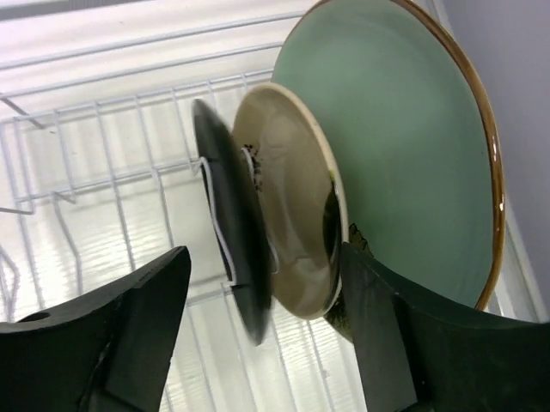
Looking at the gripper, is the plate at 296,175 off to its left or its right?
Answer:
Right
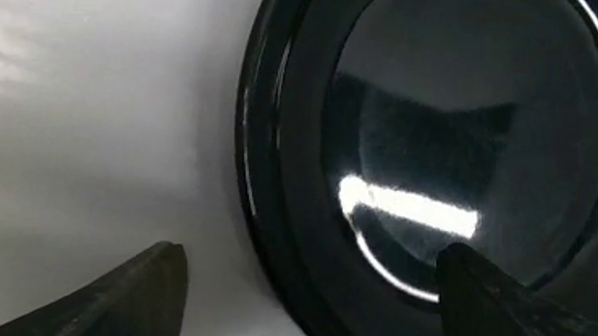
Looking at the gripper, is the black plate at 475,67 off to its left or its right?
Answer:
Right
